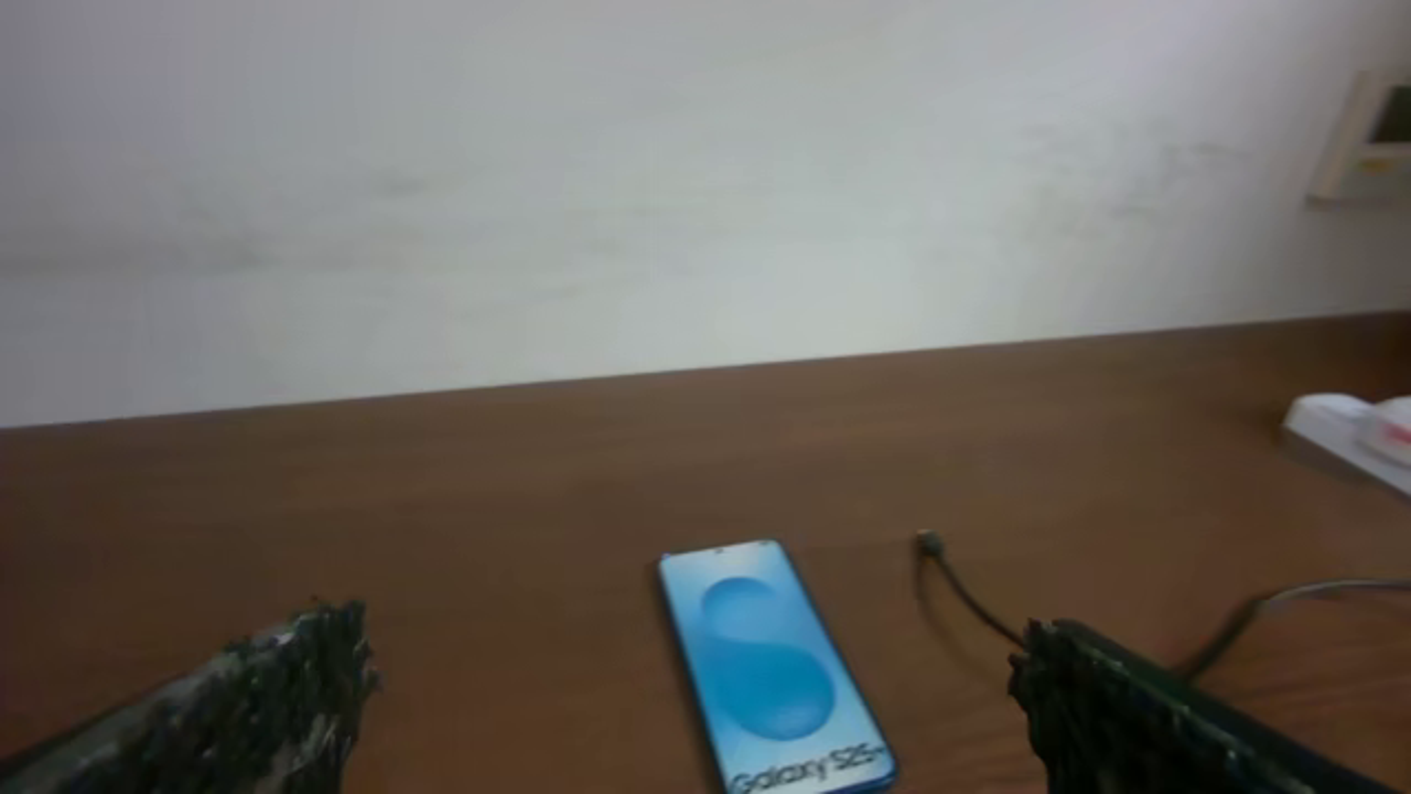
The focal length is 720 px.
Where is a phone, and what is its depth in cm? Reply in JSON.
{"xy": [790, 726], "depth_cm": 32.1}
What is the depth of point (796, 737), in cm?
31.6
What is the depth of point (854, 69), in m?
0.556
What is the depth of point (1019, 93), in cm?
60.0
